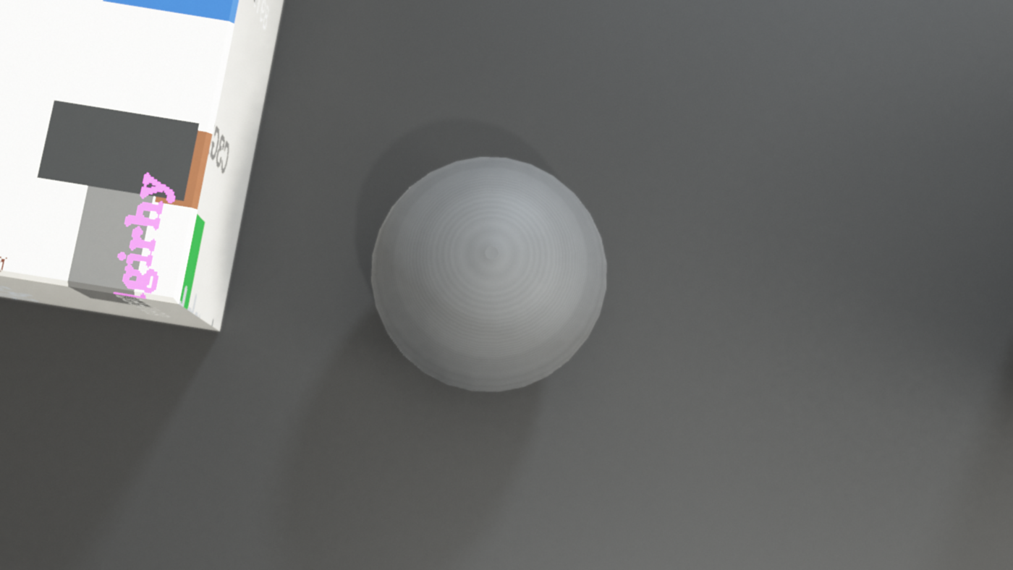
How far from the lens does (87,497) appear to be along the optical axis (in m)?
0.232

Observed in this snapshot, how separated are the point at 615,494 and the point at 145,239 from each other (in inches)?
3.71

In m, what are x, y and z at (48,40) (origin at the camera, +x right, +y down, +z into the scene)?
(-0.073, -0.039, 0.207)

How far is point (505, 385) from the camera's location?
0.213m

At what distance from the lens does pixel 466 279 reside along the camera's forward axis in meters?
0.201

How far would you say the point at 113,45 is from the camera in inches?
8.17

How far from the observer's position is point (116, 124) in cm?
20.6

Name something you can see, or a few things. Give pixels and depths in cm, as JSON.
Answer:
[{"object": "ball", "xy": [488, 274], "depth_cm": 20.1}]

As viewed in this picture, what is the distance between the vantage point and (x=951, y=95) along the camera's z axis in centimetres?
24.9

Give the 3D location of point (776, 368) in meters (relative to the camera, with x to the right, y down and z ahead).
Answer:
(0.050, 0.015, 0.240)

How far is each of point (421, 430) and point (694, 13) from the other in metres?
0.095

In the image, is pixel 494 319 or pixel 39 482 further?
pixel 39 482

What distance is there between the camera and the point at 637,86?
24.7cm

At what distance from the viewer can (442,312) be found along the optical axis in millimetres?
203

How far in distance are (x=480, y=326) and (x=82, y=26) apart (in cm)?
8.0

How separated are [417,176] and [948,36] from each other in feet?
0.349
